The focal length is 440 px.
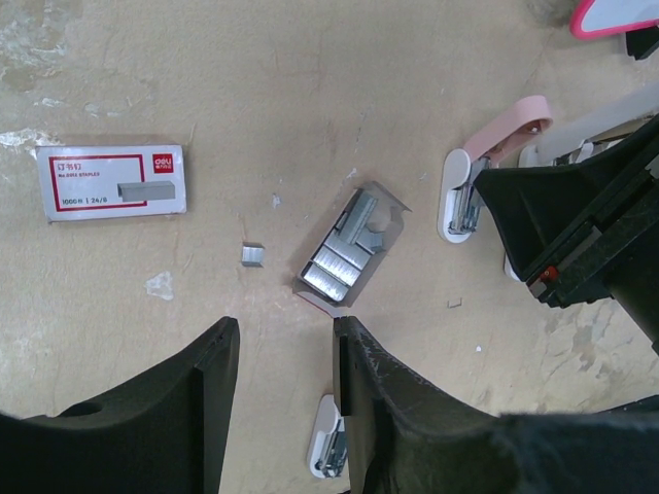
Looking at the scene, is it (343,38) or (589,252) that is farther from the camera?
(343,38)

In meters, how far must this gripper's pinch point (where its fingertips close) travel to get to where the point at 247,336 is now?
0.144

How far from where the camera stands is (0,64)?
0.206m

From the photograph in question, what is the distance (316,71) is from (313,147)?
1.79 inches

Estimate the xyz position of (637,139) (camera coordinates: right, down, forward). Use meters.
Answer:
(0.126, -0.044, 0.184)

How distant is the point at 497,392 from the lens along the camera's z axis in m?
0.383

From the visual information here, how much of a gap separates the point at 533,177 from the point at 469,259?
113mm

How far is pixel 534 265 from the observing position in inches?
9.01

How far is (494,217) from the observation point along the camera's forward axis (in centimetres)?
26.2

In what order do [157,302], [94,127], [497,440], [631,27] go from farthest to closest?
1. [631,27]
2. [157,302]
3. [94,127]
4. [497,440]

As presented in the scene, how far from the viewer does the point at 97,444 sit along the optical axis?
4.6 cm

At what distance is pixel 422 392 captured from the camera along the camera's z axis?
8.4 centimetres

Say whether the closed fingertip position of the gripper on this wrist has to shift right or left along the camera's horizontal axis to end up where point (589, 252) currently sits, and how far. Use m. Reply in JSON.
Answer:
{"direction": "right", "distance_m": 0.127}

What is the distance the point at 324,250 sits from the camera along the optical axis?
285 mm

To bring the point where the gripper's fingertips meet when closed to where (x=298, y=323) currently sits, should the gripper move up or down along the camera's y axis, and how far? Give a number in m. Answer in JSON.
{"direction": "down", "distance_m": 0.025}

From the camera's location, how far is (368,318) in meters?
0.316

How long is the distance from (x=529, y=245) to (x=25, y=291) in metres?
0.273

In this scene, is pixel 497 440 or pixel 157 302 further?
pixel 157 302

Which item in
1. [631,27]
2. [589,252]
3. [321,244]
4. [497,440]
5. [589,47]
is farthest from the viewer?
[589,47]

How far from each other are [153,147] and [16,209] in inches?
3.01

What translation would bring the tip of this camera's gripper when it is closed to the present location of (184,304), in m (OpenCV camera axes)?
(-0.074, 0.008, 0.115)

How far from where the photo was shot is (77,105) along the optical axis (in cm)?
22.2

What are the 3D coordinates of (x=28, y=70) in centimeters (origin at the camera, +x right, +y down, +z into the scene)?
(-14.8, -8.7, 21.1)

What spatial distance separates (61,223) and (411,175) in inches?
8.56

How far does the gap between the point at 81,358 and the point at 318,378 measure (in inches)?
5.93

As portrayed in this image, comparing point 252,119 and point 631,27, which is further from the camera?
point 631,27

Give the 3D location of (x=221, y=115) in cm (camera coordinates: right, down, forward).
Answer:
(-6.2, -7.5, 25.2)
